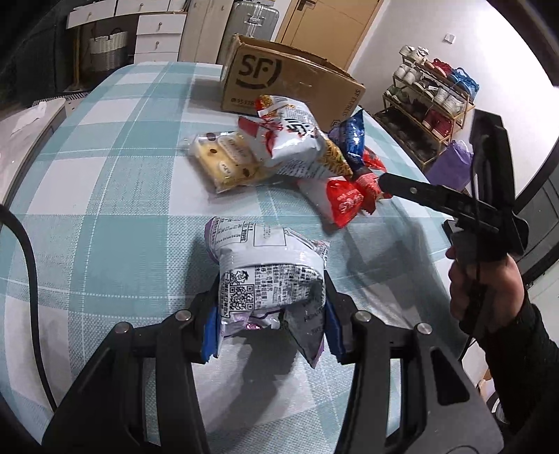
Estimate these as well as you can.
What's the distance to point (384, 56) from the camera position? Report lengths in meters.
1.846
what is distance of point (117, 303) to the camera
Report lengths in meters.
0.094
Depth of point (236, 205) from the viewer? Report lengths in meters.
0.168
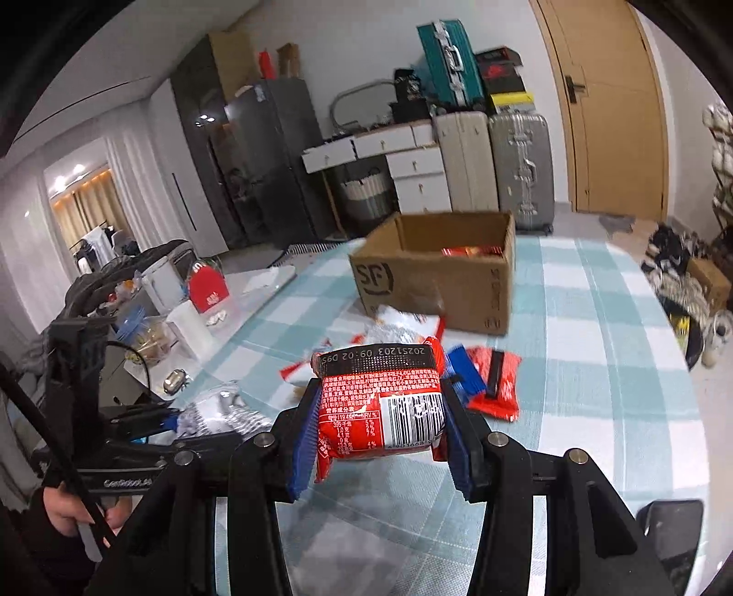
What's the distance to point (289, 549) from the camera position? Report lengths in meters.
0.170
what is distance of point (297, 166) to the camera
Report lengths in meters.
1.877
Depth of point (418, 170) from the viewer? Report lengths in meters.
1.590
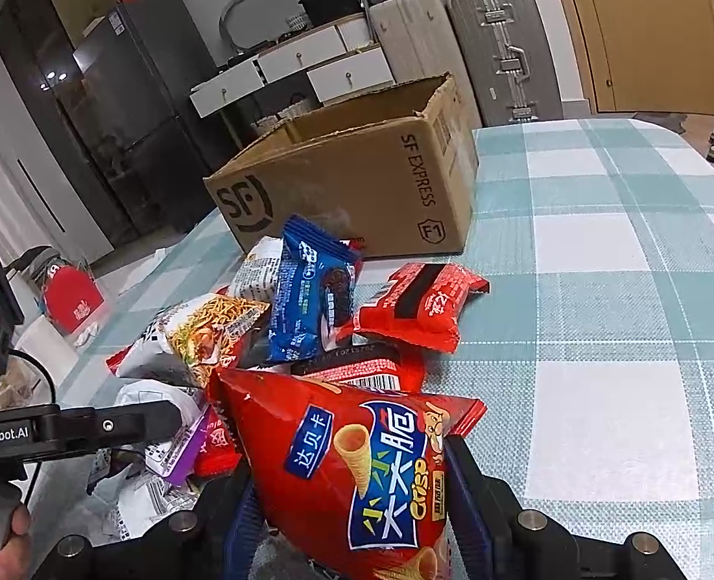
What's the distance to point (290, 337) from the camera position? Report lengths in meters.
0.193
what is distance of point (380, 58) to the camera
Report lengths in meters.
1.487
Depth of point (177, 254) from the viewer? Report lengths in meters.
0.535
